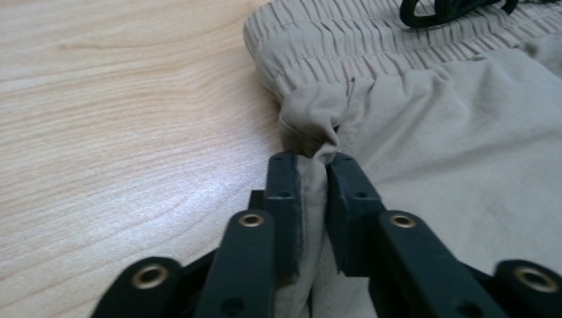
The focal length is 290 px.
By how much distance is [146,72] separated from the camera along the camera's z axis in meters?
0.134

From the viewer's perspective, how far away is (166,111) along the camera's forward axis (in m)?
0.126

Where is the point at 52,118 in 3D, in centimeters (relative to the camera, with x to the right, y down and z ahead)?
(-9.6, -1.7, 11.9)

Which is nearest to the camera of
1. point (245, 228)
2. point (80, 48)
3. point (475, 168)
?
point (245, 228)

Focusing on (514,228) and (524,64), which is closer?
(514,228)

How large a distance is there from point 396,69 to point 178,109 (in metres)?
0.105

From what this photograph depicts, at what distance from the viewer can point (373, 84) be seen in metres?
0.131

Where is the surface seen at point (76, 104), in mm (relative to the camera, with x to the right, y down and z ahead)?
(-89, -24, 124)

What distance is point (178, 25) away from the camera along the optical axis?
15.0 centimetres

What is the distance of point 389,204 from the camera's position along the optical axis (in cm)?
9.9

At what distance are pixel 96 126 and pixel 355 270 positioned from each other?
11.5 cm

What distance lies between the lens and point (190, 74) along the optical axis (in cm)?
13.6

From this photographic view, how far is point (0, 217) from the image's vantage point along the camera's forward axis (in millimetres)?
100

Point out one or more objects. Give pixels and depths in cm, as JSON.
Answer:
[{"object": "gathered waistband", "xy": [370, 40], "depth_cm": 14.7}]

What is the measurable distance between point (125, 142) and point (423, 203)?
0.117m

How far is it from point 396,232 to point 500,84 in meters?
0.121

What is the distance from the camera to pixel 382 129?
4.56 inches

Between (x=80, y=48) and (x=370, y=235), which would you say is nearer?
(x=370, y=235)
